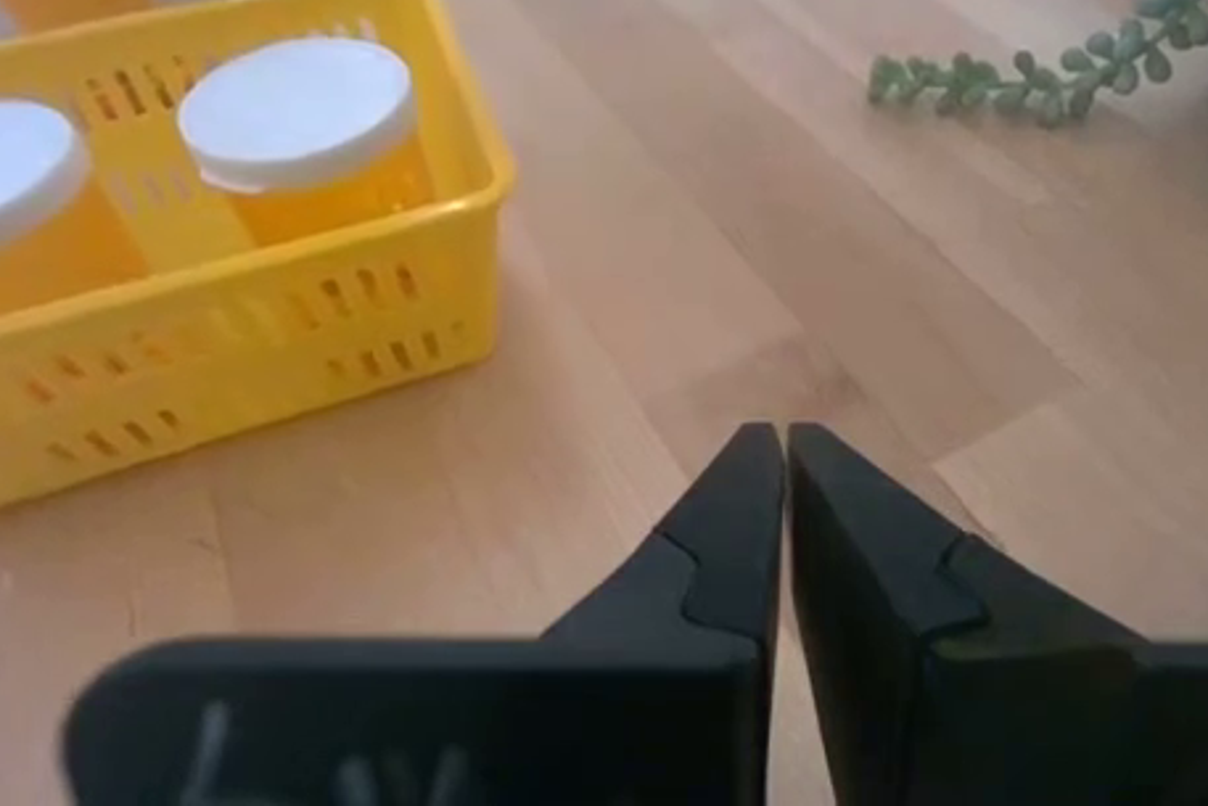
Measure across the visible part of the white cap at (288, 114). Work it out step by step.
Actual size ≈ 4.5 cm
Edges: (181, 126), (412, 101)
Size in pixels = √((412 − 181)² + (126 − 101)²) = 232 px
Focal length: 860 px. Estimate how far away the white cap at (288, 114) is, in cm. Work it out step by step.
Distance from the camera = focal length × actual size / size in pixels = 860 × 4.5 / 232 = 16.7 cm
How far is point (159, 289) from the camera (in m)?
0.157
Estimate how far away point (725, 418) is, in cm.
20.3
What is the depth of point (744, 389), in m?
0.210
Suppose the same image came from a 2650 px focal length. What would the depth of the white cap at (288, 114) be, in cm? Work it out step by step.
Distance from the camera = focal length × actual size / size in pixels = 2650 × 4.5 / 232 = 51.4 cm
